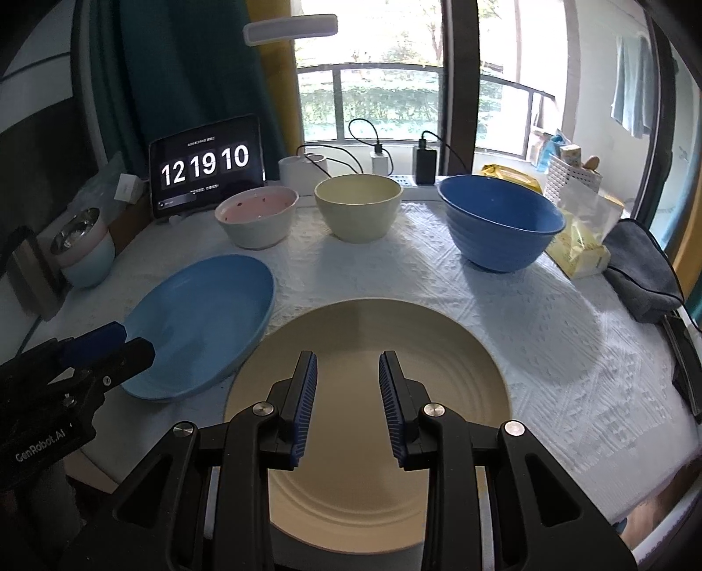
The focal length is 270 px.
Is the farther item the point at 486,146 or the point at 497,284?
the point at 486,146

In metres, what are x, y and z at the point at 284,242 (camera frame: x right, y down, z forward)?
(-0.088, -0.062, 0.369)

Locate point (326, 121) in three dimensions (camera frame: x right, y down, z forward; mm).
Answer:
(-160, -1236, 1749)

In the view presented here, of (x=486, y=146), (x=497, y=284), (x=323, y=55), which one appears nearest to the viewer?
(x=497, y=284)

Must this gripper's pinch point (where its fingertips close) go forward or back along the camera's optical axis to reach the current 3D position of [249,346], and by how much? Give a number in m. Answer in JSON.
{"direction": "forward", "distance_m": 0.055}

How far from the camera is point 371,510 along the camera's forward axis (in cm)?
12.4

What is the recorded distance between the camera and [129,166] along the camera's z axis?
45.6 cm

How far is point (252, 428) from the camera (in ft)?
0.23

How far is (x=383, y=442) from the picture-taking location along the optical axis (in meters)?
0.17

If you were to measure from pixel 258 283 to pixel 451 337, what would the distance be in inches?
7.50

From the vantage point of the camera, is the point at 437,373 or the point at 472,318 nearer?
the point at 437,373

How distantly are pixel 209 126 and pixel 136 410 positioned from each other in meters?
0.51

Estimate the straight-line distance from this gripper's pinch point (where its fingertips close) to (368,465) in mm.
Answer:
87

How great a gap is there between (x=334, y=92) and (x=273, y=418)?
2.08m

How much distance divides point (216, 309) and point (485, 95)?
88.25 inches

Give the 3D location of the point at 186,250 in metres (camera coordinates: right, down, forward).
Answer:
(-0.253, -0.057, 0.368)

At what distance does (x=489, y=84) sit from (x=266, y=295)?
2.23 meters

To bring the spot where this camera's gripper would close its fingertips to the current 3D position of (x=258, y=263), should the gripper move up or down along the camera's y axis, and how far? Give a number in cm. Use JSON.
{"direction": "up", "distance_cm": 6.1}

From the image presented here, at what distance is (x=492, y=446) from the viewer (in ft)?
0.21

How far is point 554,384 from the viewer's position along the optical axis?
17.9 cm

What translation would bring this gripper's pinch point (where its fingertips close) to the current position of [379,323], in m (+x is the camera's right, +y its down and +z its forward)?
(0.026, -0.005, 0.101)

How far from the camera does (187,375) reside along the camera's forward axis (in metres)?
0.20

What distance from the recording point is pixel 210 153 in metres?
0.43

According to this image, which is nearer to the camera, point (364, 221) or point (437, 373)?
point (437, 373)

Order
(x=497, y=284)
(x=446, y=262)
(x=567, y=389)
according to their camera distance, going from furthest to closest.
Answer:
1. (x=446, y=262)
2. (x=497, y=284)
3. (x=567, y=389)

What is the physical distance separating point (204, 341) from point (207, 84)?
51.0cm

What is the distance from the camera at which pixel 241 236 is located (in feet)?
1.06
